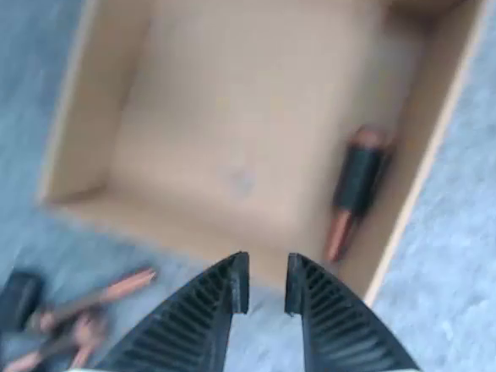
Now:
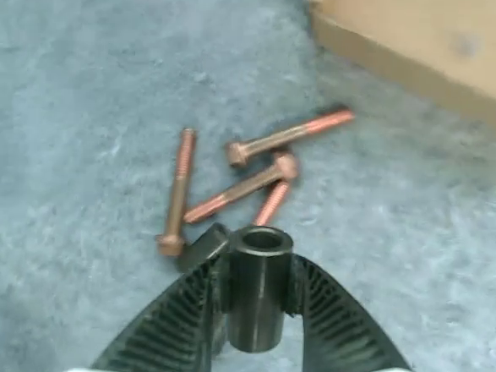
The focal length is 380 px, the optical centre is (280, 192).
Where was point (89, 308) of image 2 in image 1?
out of view
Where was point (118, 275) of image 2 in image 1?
out of view
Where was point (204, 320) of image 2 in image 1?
on the gripper
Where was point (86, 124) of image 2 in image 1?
out of view
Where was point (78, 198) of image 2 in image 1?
out of view
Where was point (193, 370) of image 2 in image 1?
on the gripper
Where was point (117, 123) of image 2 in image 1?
out of view
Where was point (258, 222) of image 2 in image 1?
out of view
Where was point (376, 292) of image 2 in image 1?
out of view
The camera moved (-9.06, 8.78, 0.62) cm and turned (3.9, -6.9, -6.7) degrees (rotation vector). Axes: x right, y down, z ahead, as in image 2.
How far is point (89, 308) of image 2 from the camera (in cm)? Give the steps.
Same point in image 1: out of view, so can't triangulate
Depth by eye ≈ 24.5 cm
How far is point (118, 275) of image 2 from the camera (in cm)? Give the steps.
Same point in image 1: out of view, so can't triangulate
Depth by eye ≈ 24.1 cm
